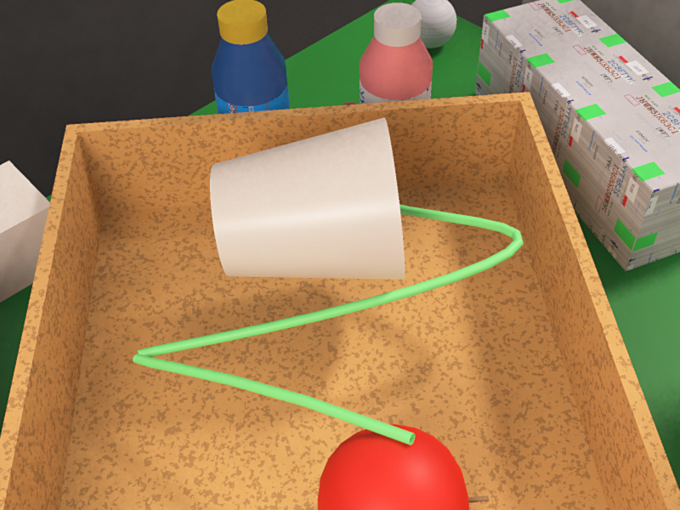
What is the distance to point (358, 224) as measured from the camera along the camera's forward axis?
0.42 metres

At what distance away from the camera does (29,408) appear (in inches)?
16.07

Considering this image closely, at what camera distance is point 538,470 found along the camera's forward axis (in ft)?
1.48

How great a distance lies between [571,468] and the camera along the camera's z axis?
1.477 ft

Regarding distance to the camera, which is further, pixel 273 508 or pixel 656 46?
pixel 656 46

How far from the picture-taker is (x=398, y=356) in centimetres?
50.1

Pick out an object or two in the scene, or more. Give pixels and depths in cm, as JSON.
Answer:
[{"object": "ball", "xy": [436, 21], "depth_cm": 68.2}]

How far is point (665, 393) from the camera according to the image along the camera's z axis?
1.586ft

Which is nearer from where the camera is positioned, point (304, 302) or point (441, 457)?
point (441, 457)

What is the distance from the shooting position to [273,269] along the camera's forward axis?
0.45m

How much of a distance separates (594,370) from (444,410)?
8.7cm

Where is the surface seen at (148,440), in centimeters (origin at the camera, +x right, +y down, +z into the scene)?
(-10.6, 10.3, 46.8)

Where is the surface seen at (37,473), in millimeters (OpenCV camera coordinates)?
(-148, 107, 413)

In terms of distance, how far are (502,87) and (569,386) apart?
244 mm

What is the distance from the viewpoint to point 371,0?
7.683 ft

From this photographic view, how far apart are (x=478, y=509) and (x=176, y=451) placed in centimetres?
16.5

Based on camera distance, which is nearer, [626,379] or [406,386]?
[626,379]

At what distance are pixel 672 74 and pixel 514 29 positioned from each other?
0.34 metres
